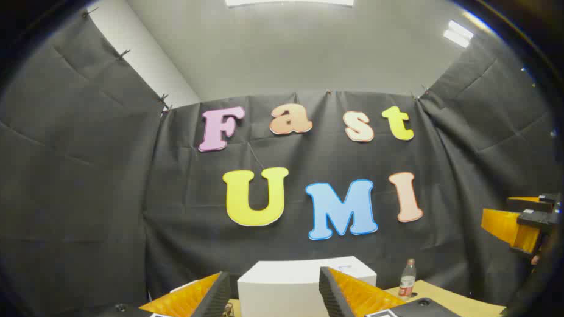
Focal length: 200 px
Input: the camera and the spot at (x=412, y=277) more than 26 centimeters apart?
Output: Yes
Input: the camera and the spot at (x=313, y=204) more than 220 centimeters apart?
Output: No
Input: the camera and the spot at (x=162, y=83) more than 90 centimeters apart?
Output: Yes
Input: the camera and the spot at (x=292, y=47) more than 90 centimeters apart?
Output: Yes
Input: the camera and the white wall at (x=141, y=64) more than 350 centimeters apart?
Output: No
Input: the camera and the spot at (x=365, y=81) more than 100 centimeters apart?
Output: Yes
